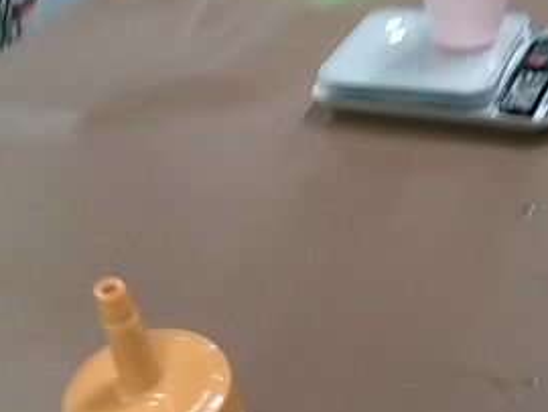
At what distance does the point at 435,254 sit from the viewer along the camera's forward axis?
1.682ft

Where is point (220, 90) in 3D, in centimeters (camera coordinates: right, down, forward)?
(-5.2, -10.9, 75.7)

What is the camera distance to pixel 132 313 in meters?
0.221

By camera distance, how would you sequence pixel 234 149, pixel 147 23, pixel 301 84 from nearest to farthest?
pixel 234 149
pixel 301 84
pixel 147 23

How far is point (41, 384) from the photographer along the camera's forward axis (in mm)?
466

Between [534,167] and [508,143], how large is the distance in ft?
0.123

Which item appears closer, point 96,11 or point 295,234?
point 295,234

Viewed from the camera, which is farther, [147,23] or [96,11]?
[96,11]

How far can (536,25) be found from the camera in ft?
2.505

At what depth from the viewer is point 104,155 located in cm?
68.8

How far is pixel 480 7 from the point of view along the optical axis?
0.634 metres

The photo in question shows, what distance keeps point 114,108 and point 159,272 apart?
0.272 meters

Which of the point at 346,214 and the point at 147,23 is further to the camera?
the point at 147,23

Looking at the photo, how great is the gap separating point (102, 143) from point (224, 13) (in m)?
0.279

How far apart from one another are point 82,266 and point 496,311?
11.24 inches

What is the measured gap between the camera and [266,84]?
2.458 ft

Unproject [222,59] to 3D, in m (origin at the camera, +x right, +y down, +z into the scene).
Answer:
(-0.054, -0.148, 0.813)

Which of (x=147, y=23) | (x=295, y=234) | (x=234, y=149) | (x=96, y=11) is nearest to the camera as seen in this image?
(x=295, y=234)

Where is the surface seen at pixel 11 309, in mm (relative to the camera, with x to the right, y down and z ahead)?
(-183, 72, 532)

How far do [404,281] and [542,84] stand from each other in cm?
23.2

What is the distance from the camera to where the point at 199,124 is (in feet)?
2.317

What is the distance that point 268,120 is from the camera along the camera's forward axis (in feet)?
2.273

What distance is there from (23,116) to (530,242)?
50.7 cm
